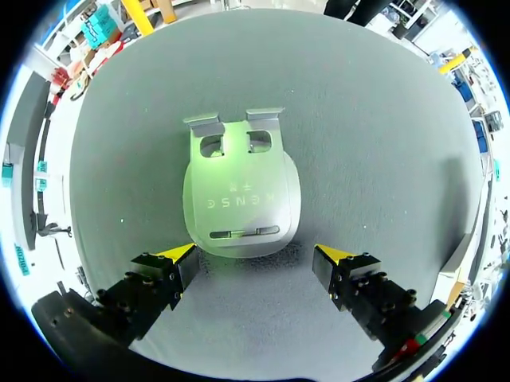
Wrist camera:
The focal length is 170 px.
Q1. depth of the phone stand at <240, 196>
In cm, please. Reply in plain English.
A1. The z-distance from the camera to the phone stand at <240, 196> is 9.7 centimeters.

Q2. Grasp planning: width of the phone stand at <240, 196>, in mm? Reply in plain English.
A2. Width-wise, the phone stand at <240, 196> comes in at 84 millimeters.

